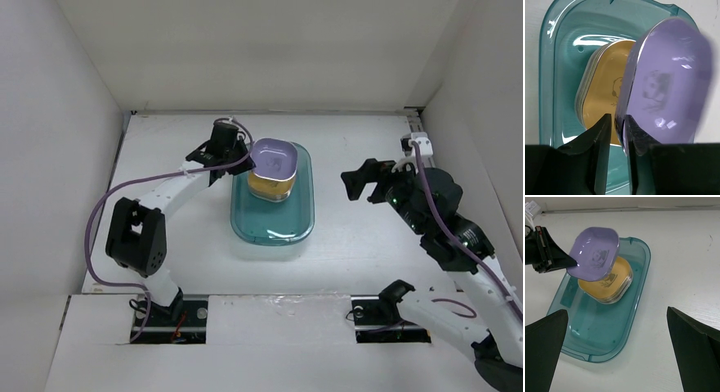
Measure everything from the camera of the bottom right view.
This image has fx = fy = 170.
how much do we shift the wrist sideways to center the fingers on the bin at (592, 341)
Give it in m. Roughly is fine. 0.08 metres left
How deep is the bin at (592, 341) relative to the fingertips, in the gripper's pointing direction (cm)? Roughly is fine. 13 centimetres
